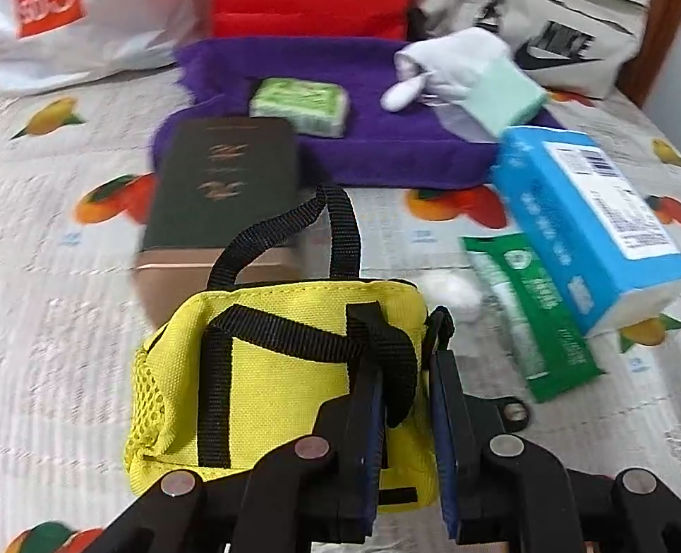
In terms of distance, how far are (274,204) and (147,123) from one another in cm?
22.2

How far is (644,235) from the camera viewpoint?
0.233m

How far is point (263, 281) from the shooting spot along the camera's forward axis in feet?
0.629

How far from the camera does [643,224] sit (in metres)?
0.240

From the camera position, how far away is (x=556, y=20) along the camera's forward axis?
420mm

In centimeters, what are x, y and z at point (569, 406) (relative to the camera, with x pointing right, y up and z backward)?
(12.8, -7.7, -21.6)

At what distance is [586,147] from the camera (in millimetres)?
290

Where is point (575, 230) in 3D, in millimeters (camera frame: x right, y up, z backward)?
(144, 28, -239)

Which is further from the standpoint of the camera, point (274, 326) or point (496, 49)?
point (496, 49)

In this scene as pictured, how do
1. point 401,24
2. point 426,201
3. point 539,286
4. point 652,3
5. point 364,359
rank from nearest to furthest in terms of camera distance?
point 364,359
point 539,286
point 426,201
point 401,24
point 652,3

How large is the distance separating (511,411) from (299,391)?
144 mm

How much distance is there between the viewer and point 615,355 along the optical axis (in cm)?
24.0

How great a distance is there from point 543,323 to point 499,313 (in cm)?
2.9

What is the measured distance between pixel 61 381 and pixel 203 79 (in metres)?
0.266

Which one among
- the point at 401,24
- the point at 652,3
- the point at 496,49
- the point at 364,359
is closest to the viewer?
the point at 364,359

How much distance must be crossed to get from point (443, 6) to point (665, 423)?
0.494m

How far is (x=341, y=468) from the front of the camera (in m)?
0.074

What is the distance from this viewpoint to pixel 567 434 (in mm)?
205

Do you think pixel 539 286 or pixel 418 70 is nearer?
pixel 539 286

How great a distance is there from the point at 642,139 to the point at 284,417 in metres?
0.584

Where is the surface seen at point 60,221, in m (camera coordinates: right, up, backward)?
(-0.205, 0.035, -0.266)

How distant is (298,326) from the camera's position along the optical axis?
122 millimetres

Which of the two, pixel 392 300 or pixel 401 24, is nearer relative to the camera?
pixel 392 300
